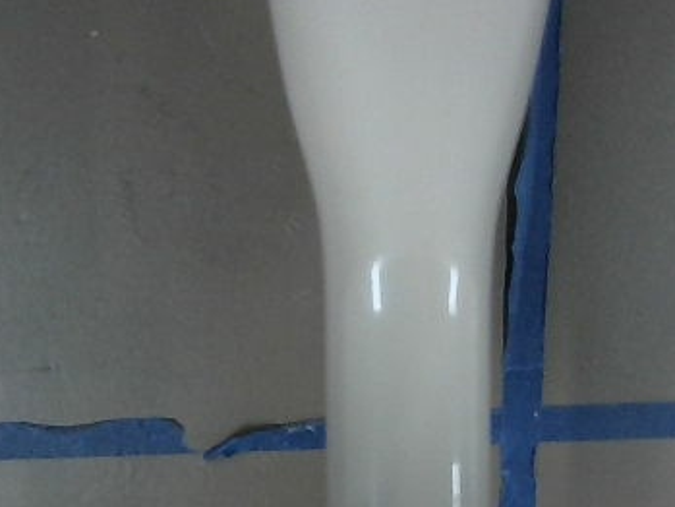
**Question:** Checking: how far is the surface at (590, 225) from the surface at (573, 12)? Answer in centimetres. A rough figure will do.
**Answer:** About 5 cm

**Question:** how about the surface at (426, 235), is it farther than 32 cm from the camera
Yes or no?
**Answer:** No

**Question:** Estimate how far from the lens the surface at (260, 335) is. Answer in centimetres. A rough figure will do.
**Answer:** About 21 cm

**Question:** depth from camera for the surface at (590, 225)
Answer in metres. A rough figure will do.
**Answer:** About 0.21 m

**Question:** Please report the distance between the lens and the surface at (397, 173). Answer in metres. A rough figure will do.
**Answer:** About 0.13 m

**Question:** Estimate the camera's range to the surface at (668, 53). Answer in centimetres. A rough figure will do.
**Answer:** About 20 cm

